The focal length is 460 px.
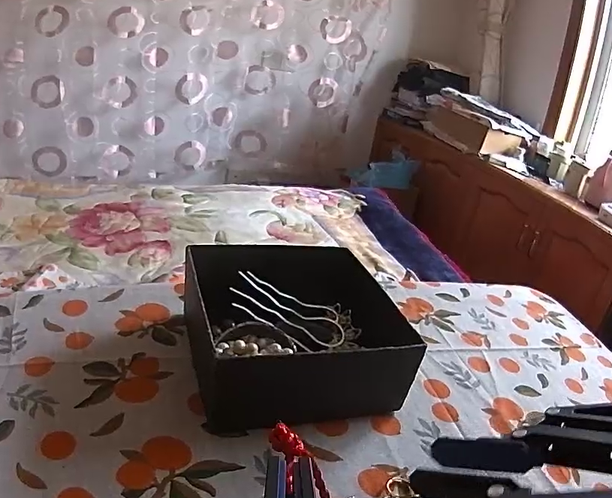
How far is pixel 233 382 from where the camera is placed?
22.8 centimetres

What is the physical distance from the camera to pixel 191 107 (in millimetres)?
2011

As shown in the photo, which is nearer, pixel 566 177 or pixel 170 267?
pixel 170 267

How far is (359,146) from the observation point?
2.376m

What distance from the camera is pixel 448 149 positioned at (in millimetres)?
1914

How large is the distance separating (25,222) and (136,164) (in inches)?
40.68

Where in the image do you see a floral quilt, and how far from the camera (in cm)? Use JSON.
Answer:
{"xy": [110, 221], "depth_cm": 111.3}

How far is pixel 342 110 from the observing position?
225.5cm

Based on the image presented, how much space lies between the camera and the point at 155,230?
110.0 centimetres

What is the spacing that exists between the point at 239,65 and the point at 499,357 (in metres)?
1.939

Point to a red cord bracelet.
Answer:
(288, 439)

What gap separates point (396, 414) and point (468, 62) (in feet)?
7.614

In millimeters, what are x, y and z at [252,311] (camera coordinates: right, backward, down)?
(-36, -311, 42)

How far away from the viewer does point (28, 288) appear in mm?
747

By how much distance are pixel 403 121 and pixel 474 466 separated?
2.212m

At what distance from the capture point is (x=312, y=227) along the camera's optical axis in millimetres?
1290

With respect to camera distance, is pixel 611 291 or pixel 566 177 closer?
pixel 611 291

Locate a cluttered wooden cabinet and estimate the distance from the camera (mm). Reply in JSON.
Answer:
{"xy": [553, 206], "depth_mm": 1435}

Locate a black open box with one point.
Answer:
(306, 334)

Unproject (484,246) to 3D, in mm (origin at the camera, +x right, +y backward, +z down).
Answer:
(695, -1722, -32)

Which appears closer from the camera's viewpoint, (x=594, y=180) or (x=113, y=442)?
(x=113, y=442)
